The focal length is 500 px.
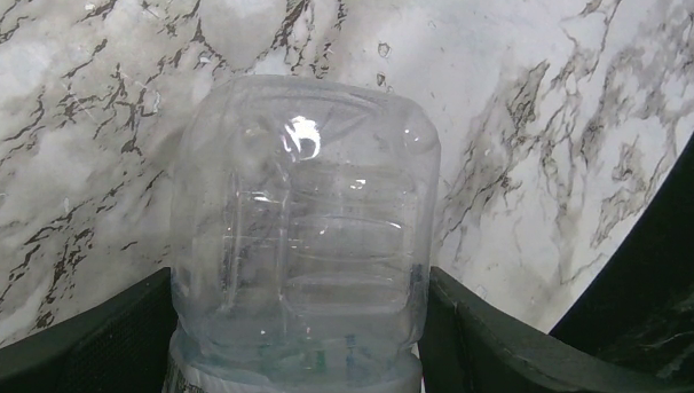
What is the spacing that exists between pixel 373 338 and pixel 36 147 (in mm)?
104

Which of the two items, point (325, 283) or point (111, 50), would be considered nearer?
point (325, 283)

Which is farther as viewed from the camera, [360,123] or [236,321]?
[360,123]

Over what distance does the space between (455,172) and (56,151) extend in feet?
0.50

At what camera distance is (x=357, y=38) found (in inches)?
7.49

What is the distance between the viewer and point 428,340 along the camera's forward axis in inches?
5.12

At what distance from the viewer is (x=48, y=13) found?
134mm

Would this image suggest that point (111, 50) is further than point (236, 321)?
Yes

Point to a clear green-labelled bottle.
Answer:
(300, 244)

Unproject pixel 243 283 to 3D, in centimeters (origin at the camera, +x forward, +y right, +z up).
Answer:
(11.1, -2.4, -2.0)

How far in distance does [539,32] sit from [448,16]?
0.06 meters

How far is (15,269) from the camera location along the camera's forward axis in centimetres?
12.8

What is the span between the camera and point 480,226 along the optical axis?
8.87 inches

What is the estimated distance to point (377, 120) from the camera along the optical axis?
13.5 centimetres

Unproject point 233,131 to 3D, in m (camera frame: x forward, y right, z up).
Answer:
(0.120, -0.028, 0.016)

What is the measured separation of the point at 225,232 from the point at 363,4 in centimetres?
11.8

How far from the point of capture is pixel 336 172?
0.12 metres

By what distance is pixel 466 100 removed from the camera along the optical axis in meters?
0.22
